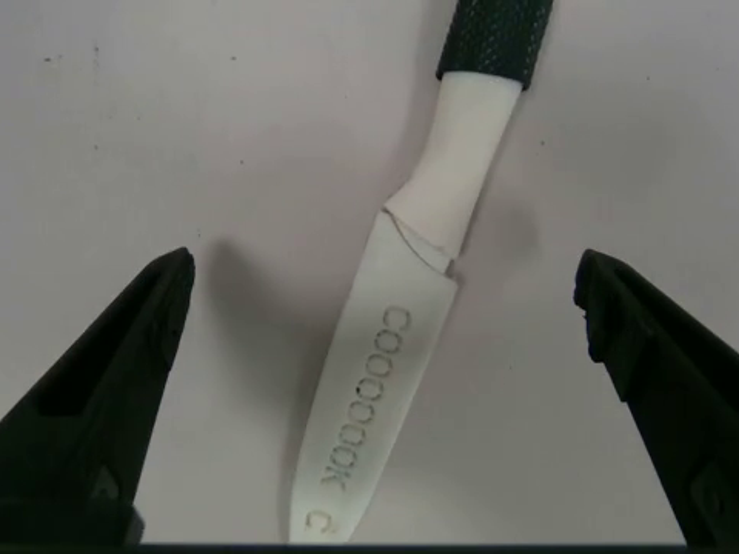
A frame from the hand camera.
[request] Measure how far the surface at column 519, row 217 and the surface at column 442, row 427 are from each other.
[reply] That's roughly 6.3 cm.
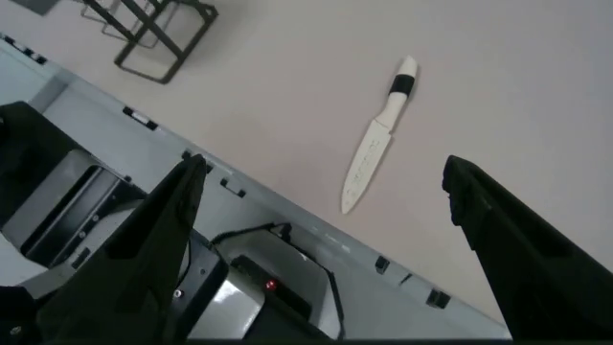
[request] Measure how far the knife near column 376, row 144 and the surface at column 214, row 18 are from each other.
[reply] That's roughly 30.8 cm.
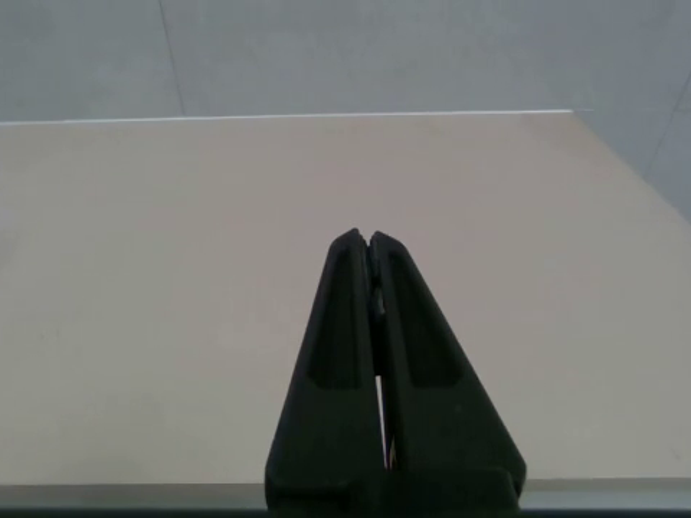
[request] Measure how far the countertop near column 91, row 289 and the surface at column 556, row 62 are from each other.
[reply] That's roughly 61.6 cm.
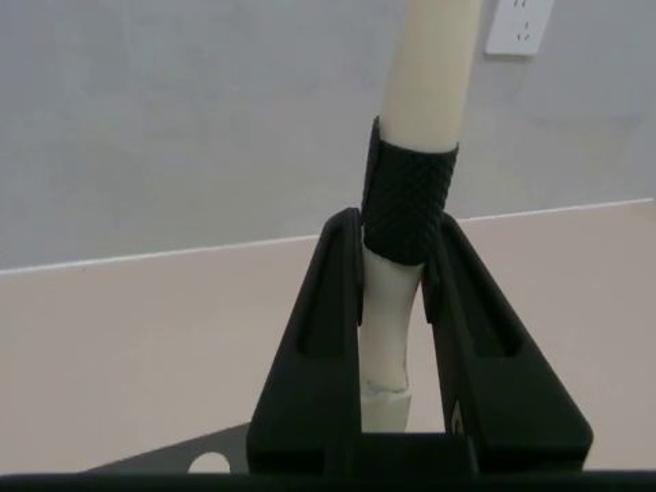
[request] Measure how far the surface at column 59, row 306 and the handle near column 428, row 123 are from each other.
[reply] That's roughly 50.0 cm.
